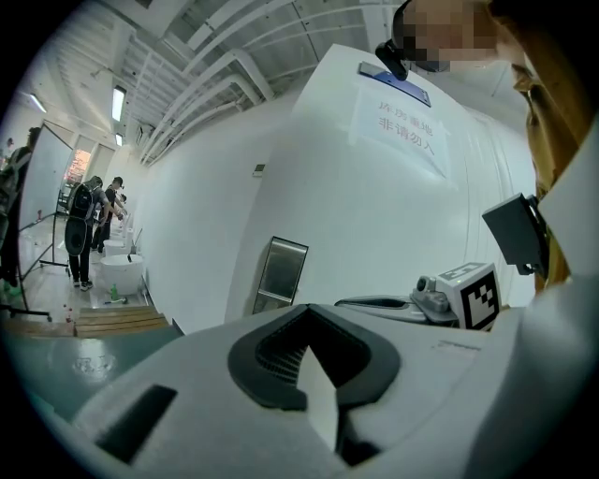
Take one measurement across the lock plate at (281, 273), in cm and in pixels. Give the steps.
Real size: about 7.3 cm
Edges: (261, 274), (298, 284)
Apparent size = sqrt((298 - 261)^2 + (284 - 274)^2) = 38 px
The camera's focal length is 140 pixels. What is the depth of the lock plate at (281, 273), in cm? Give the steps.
Distance from the camera = focal length * real size / apparent size = 140 * 7.3 / 38 = 26.9 cm
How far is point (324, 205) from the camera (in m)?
0.268
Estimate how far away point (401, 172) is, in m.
0.269
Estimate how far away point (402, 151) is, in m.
0.271
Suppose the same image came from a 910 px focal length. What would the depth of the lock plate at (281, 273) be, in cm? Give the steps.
Distance from the camera = focal length * real size / apparent size = 910 * 7.3 / 38 = 174.8 cm
